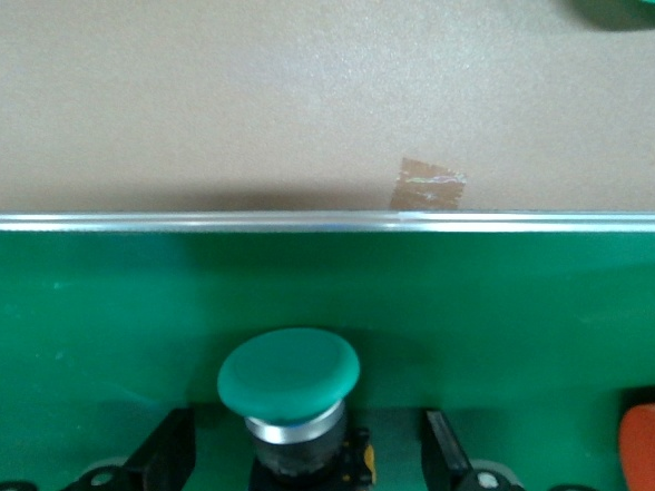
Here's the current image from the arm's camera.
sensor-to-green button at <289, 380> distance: 118 millimeters
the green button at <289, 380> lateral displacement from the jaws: left 4 millimeters
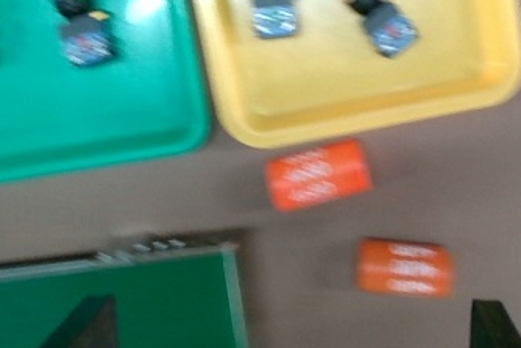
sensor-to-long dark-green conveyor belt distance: 494 millimeters
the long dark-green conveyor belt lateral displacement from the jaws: left 123 millimeters
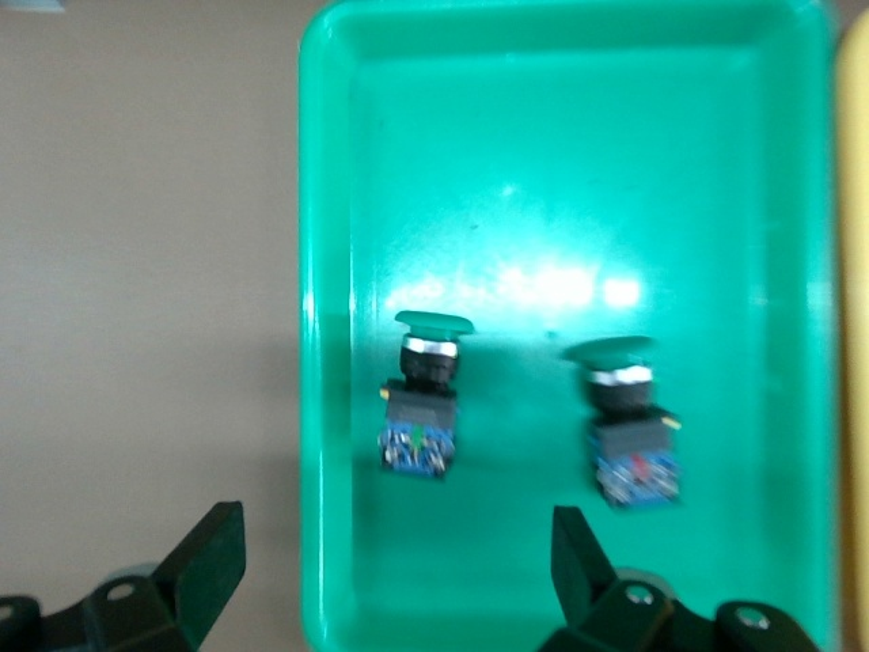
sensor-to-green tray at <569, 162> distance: 275 millimeters
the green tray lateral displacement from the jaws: right 81 millimeters
